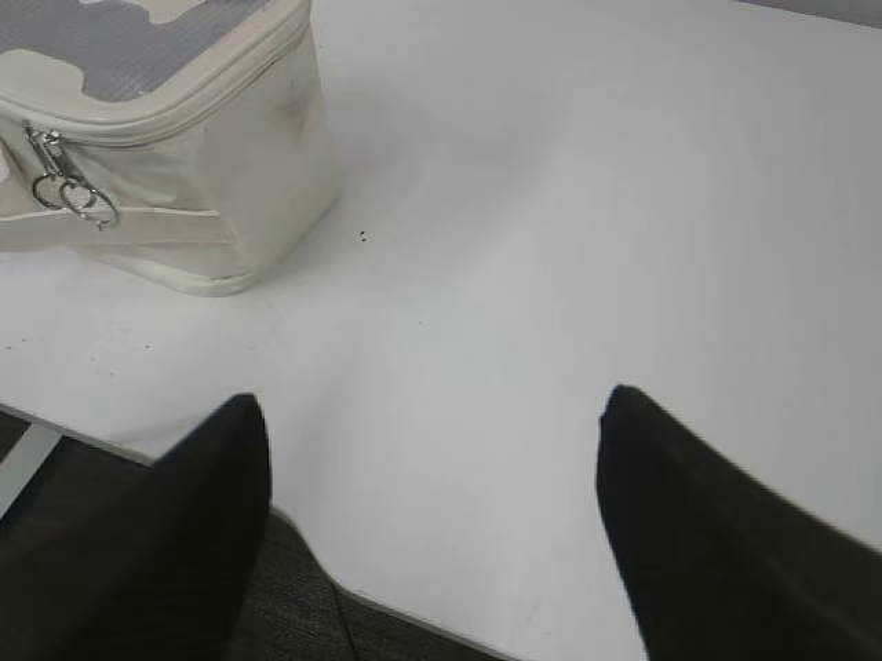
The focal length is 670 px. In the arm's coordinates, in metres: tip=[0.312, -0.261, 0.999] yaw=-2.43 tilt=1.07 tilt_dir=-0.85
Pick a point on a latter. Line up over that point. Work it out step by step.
Latter: at (77, 192)
Where the gripper would land: below the picture
Offset right in the picture ≈ -0.193 m
Offset up in the picture ≈ 0.223 m
Picture right, in the arm's axes = (cos(yaw), sin(yaw)) = (cos(-2.43), sin(-2.43)) = (-0.757, -0.653)
Picture up, in the arm's axes = (-sin(yaw), cos(yaw)) = (0.653, -0.757)
Move = offset right · picture right + offset up · picture up = -0.193 · (-0.757, -0.653) + 0.223 · (0.653, -0.757) = (0.292, -0.043) m
Goal = tip + move = (0.312, -0.261) + (0.292, -0.043) = (0.604, -0.304) m
Distance to move = √(0.292² + (-0.043)²) = 0.295 m
Lined up before moving (within 0.02 m)? 0.295 ≥ 0.02, so no
